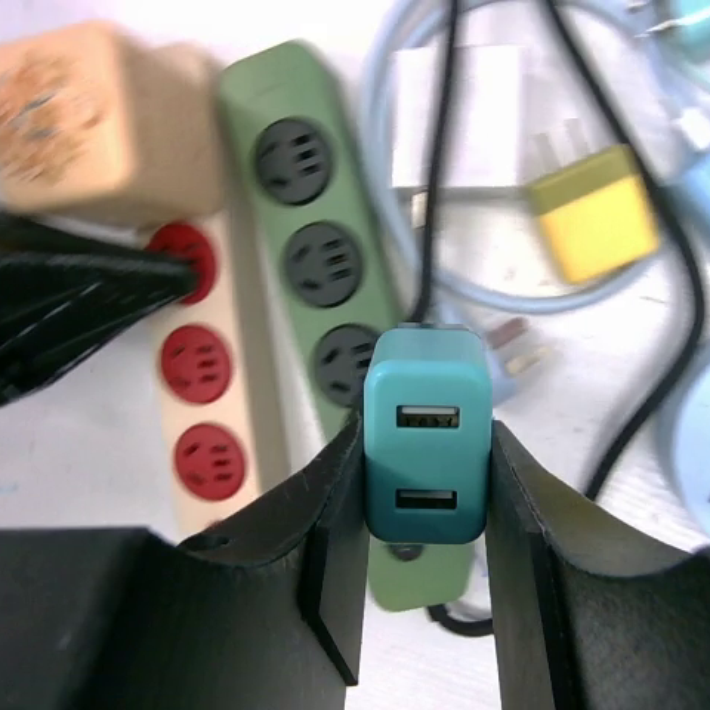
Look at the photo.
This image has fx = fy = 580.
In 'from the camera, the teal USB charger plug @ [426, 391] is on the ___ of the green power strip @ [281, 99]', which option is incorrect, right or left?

left

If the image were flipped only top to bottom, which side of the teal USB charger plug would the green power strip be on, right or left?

left

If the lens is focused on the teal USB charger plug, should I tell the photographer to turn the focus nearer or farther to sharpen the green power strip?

farther

